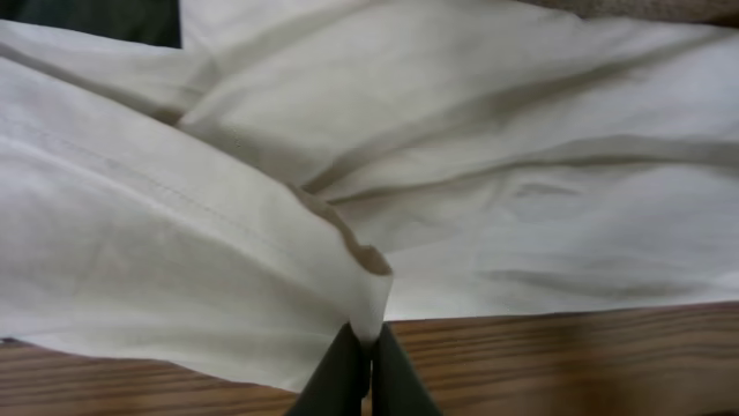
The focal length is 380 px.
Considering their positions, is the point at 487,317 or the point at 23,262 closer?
the point at 23,262

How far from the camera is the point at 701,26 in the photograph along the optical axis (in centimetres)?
15.2

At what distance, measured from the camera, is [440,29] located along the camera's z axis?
13.0 centimetres

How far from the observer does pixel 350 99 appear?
0.452 ft

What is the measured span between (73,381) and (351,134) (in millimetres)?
179

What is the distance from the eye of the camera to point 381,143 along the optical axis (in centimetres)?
14.8

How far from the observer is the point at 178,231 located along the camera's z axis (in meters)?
0.147

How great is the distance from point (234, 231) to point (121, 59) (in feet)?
0.226

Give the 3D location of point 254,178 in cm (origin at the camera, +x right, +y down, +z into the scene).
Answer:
(-4.4, -1.1, 14.1)

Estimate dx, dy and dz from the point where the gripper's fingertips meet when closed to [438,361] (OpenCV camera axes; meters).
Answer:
(0.041, 0.057, 0.127)

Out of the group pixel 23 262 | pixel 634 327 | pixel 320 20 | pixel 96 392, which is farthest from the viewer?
pixel 634 327

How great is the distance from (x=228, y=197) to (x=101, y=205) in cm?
4.7

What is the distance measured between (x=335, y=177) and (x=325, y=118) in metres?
0.024

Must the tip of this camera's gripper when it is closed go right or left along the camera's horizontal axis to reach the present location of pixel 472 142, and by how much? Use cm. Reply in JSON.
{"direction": "right", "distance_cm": 4.2}

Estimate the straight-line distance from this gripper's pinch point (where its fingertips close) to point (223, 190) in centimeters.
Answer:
8.3

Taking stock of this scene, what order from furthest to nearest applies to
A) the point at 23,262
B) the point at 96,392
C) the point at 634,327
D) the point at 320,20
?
1. the point at 634,327
2. the point at 96,392
3. the point at 23,262
4. the point at 320,20

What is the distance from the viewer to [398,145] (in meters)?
0.150

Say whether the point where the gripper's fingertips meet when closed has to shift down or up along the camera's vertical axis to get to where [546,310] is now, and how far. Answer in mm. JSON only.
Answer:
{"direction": "down", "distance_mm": 25}

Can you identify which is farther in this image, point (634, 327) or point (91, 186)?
point (634, 327)

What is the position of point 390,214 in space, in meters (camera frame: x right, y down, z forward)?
(0.009, 0.002, 0.158)

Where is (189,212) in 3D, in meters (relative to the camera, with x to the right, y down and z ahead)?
(-0.070, 0.001, 0.144)

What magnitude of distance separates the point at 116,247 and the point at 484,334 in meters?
0.192

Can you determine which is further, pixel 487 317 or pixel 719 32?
pixel 487 317

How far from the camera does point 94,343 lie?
161 millimetres

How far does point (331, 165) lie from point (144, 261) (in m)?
0.085

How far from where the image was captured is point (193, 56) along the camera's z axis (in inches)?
4.77

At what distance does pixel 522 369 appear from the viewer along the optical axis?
243 millimetres
